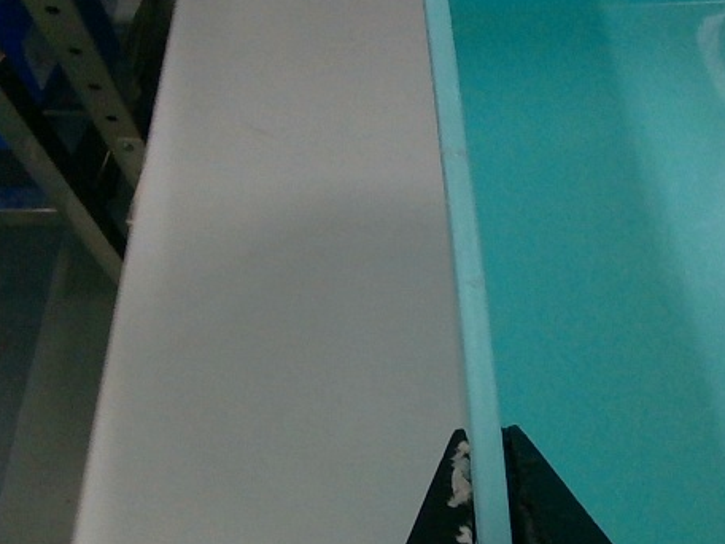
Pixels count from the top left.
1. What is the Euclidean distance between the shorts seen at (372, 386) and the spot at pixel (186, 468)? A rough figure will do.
I can't find the shorts in this picture.
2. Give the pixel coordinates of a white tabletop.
(286, 310)
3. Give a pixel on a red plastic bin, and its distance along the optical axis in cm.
This image doesn't seem to have a red plastic bin in it.
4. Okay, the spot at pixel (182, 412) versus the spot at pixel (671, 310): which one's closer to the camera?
The spot at pixel (671, 310) is closest.
